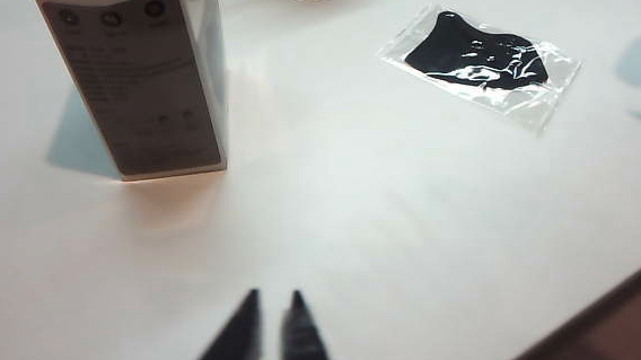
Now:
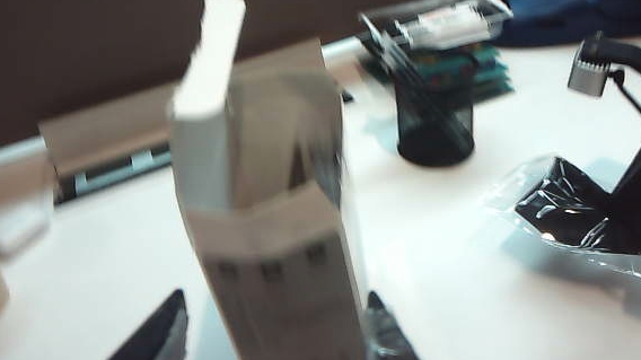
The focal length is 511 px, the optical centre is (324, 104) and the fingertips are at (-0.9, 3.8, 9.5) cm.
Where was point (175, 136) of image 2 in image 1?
out of view
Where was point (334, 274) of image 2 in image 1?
[174, 32]
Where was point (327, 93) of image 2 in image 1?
out of view
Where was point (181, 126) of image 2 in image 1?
out of view
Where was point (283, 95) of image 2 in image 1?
out of view
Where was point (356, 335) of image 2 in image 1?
[199, 94]
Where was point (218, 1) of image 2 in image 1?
out of view
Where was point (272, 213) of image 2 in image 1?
out of view
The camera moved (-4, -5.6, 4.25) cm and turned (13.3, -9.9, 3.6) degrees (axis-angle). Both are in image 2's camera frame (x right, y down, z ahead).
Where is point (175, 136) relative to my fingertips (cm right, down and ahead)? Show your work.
Match in image 1: out of view, so can't triangulate
Depth by eye ≈ 22.4 cm
Right of the camera = (x - centre x) × depth / focal length = (175 - 324) × 22.4 / 511 = -6.5 cm
Down from the camera = (y - centre y) × depth / focal length = (136 - 104) × 22.4 / 511 = 1.4 cm
Offset = (right, down, depth) - fingertips = (-6.5, 1.4, 22.4) - (-0.9, 3.8, 9.5) = (-5.6, -2.4, 12.9) cm
Between the fingers? no
